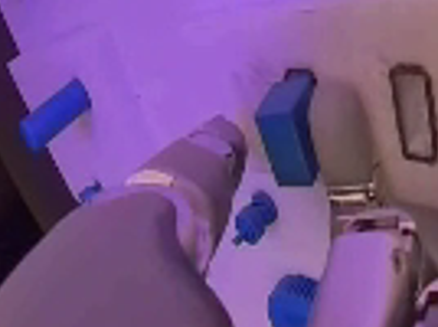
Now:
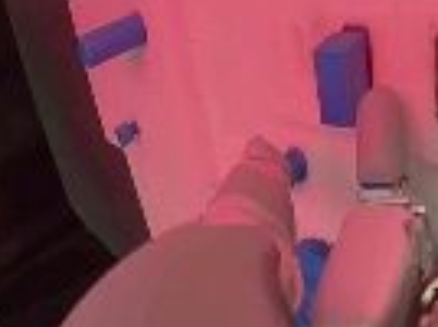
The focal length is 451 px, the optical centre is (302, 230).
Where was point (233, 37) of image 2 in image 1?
[176, 90]
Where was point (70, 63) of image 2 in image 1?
[27, 136]
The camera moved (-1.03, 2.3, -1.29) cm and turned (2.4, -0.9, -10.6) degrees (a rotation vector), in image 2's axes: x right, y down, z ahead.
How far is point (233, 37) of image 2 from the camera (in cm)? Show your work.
In image 1: (176, 90)
Lens distortion: too large to triangulate
Depth ≈ 20.6 cm
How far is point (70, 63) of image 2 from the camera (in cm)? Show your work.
In image 1: (27, 136)
Lens distortion: too large to triangulate
Depth ≈ 41.2 cm
